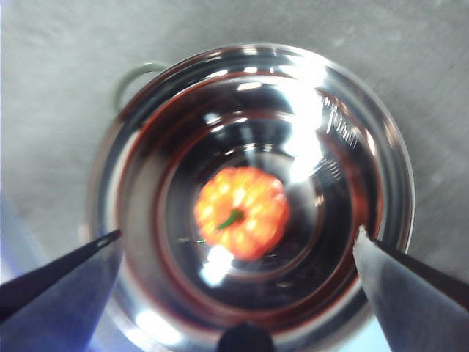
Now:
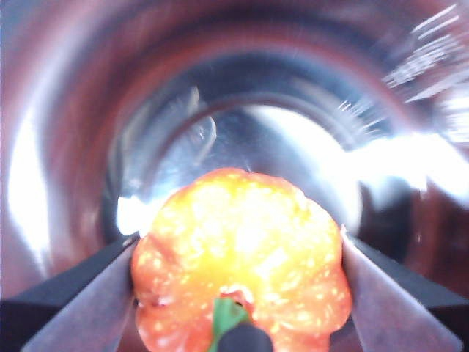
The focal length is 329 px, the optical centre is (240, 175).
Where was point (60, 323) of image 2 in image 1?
on the gripper
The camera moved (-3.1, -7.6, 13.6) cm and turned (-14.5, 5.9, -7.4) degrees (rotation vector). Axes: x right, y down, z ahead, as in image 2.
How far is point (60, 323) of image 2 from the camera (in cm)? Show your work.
In image 1: it moves with the camera, so can't triangulate
Estimated depth ≈ 5.3 cm
